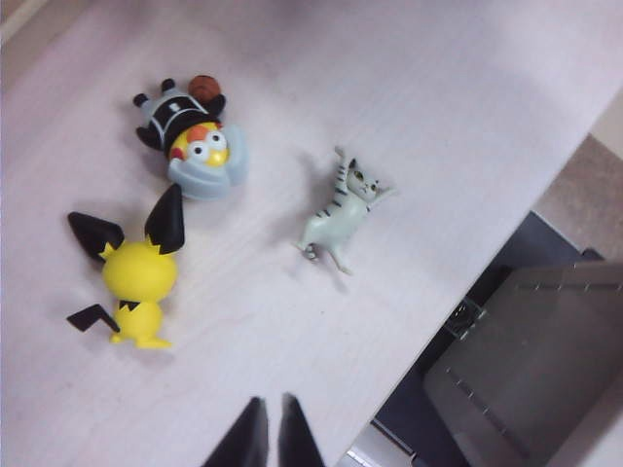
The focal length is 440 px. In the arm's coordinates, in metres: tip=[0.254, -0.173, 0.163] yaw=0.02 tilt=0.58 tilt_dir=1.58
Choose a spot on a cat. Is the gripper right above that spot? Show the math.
Cat: pixel (332, 226)
Where the gripper would land: (298, 326)
Gap right in the picture ≈ 0.016 m
Gap up in the picture ≈ 0.052 m
Picture right, in the arm's axes = (cos(yaw), sin(yaw)) = (cos(0.02), sin(0.02)) = (1.000, 0.020)
Picture up, in the arm's axes = (-sin(yaw), cos(yaw)) = (-0.020, 1.000)
Move = gap right × picture right + gap up × picture up = 0.016 × (1.000, 0.020) + 0.052 × (-0.020, 1.000) = (0.015, 0.052) m
Target = tip + move = (0.254, -0.173) + (0.015, 0.052) = (0.269, -0.121) m
Length of the move = √(0.015² + 0.052²) = 0.054 m
Lined up (within 0.02 m)? 0.054 ≥ 0.02, so no
